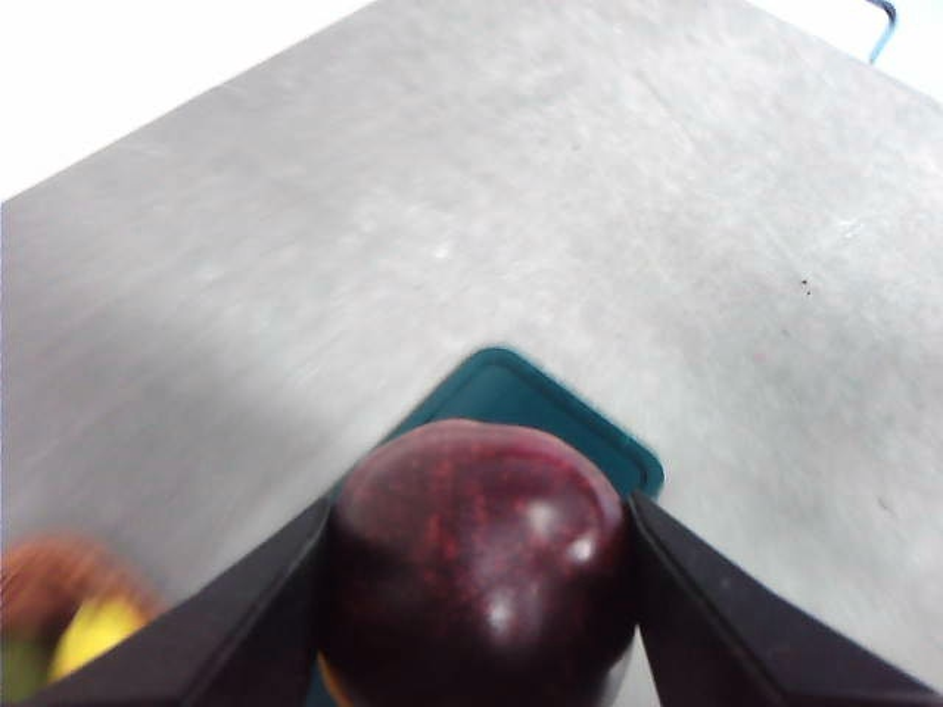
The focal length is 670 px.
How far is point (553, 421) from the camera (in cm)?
47.4
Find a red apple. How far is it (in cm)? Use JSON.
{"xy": [476, 581], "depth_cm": 9.4}
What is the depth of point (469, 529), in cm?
9.8
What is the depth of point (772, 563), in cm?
44.3
